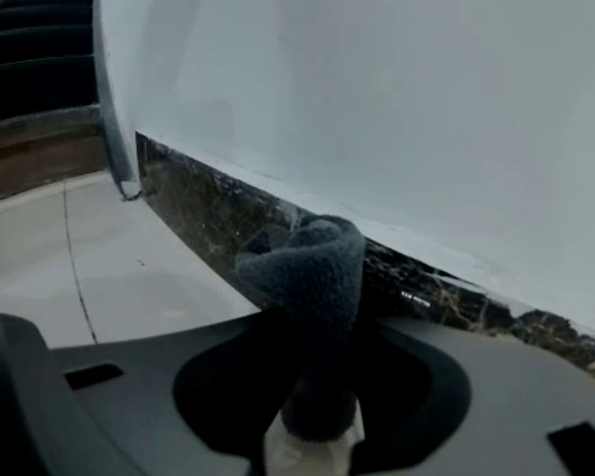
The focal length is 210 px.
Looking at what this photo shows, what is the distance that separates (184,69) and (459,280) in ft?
0.972

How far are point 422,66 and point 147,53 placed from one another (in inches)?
15.06

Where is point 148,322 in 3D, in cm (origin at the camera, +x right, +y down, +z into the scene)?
(-13.9, 8.3, 18.2)

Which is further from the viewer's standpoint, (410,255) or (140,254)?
(140,254)

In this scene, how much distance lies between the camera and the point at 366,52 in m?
0.080

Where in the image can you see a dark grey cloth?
(309, 268)

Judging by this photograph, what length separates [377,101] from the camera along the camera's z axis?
89 millimetres

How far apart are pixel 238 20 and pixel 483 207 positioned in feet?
0.687

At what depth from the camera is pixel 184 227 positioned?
0.818 feet

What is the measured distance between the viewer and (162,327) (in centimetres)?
18.1

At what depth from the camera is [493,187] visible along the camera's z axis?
71mm

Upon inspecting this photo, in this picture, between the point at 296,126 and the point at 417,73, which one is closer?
the point at 417,73

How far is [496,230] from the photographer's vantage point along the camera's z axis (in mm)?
76

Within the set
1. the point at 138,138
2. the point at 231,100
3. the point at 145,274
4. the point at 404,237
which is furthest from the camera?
the point at 138,138

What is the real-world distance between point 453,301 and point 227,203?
17.0cm

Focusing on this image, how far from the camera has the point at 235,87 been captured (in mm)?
142

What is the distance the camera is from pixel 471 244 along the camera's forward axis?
87mm

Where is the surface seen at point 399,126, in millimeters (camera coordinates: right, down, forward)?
(49, -54, 87)
